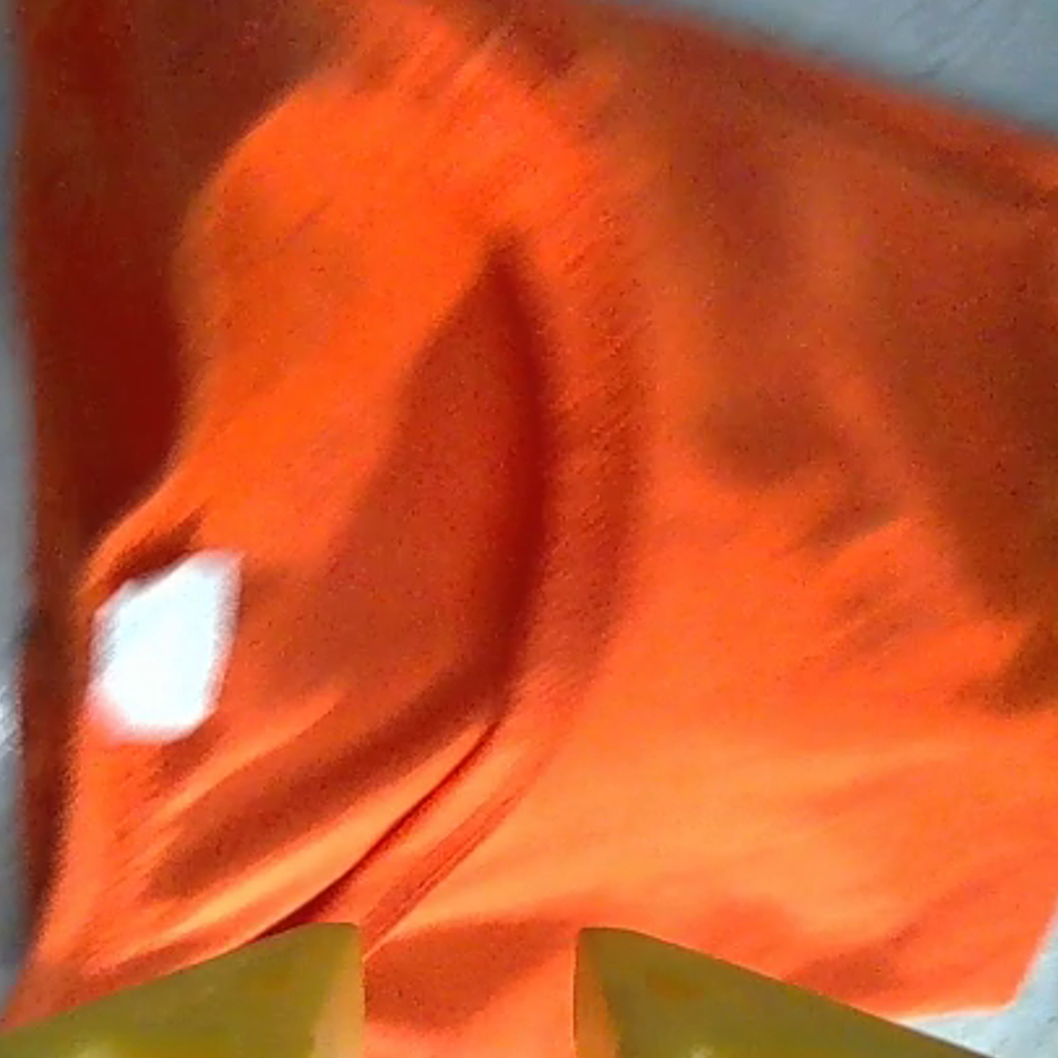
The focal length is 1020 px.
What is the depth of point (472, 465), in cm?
15.6
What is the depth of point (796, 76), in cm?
17.4
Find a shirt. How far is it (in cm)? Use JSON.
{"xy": [663, 506], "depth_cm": 16.0}
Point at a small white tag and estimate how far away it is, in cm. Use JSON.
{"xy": [162, 642], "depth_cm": 13.9}
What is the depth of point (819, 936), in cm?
24.8
